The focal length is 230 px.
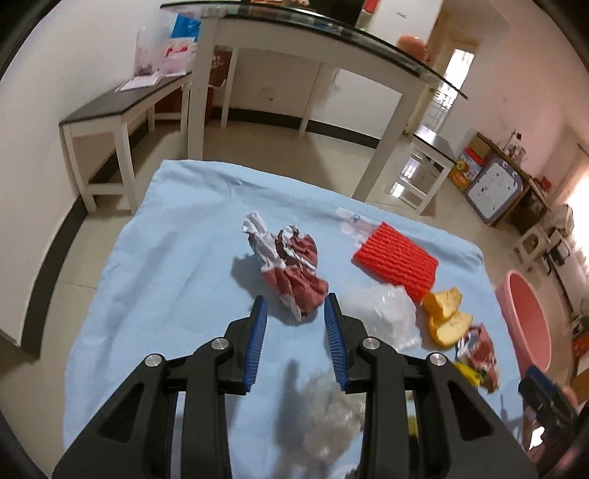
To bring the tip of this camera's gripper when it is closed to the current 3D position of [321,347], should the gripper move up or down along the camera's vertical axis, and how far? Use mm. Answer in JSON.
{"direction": "down", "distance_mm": 47}

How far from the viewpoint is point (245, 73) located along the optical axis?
1.259m

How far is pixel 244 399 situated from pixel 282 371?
0.035 m

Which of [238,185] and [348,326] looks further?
[238,185]

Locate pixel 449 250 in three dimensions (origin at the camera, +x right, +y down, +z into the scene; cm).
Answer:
(23.0, 1.1, 28.3)

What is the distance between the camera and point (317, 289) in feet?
0.569

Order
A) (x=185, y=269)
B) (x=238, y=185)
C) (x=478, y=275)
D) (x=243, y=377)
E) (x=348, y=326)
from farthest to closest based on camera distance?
(x=478, y=275)
(x=238, y=185)
(x=185, y=269)
(x=348, y=326)
(x=243, y=377)

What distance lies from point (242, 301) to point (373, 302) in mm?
101

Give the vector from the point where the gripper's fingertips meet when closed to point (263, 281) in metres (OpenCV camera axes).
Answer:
(-0.027, -0.002, 0.061)

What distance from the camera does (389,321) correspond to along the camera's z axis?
14.0 cm

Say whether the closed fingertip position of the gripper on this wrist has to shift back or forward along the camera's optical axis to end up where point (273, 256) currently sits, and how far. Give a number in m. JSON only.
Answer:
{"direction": "forward", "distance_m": 0.036}

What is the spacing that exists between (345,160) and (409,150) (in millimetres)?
503

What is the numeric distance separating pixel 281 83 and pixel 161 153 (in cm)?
98.2

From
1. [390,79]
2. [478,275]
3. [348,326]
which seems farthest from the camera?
[390,79]

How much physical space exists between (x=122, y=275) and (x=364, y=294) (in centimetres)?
19.4

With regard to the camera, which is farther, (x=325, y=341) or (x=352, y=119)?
(x=352, y=119)

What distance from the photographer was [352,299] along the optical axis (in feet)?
0.501

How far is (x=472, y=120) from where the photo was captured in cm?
167.7

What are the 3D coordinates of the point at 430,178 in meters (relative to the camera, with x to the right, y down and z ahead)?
(1.298, -0.619, 1.848)

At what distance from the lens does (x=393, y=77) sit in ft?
1.511

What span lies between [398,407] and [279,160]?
1346 millimetres

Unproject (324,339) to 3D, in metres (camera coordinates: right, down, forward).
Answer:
(0.024, 0.077, 0.170)

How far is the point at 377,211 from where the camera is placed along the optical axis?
28.2cm

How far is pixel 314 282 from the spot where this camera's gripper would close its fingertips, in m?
0.049

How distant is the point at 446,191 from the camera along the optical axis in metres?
1.839

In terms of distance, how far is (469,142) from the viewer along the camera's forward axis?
187.1 centimetres

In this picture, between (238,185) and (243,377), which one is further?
(238,185)
